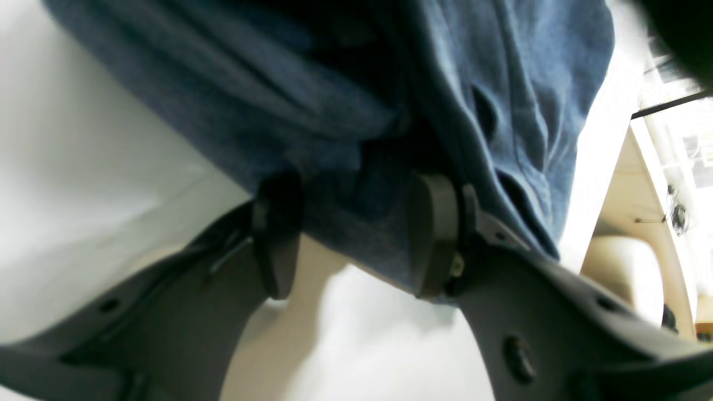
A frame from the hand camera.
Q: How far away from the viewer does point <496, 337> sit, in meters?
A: 0.08 meters
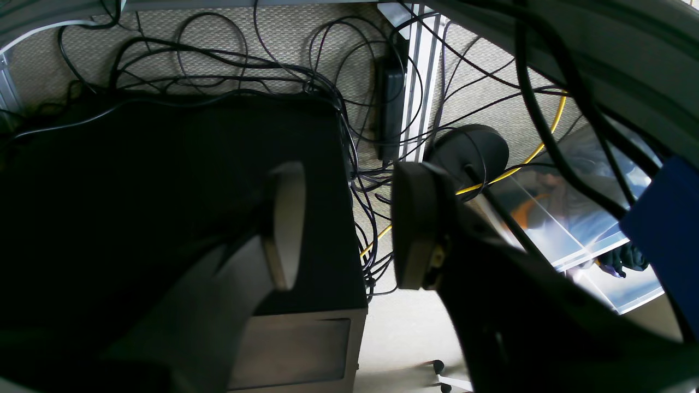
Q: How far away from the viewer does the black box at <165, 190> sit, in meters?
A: 0.37 meters
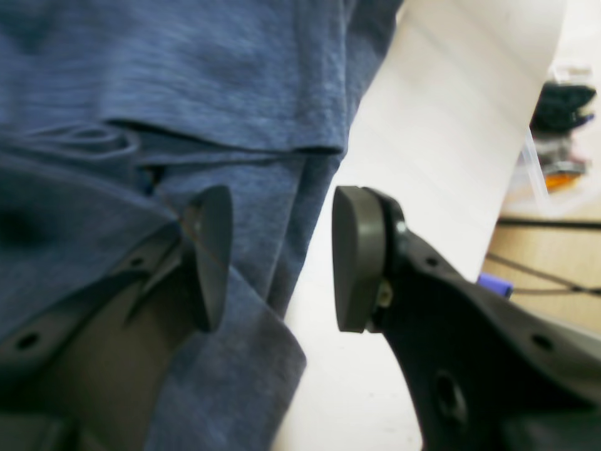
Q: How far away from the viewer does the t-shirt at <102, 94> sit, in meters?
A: 0.11 meters
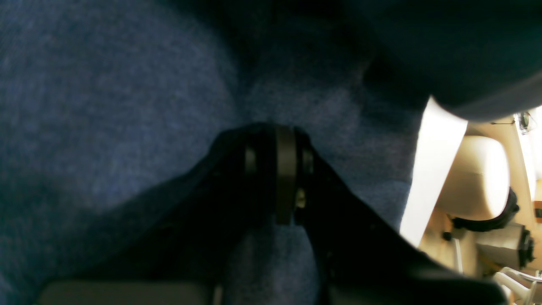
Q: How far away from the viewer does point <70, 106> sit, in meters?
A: 0.07 meters
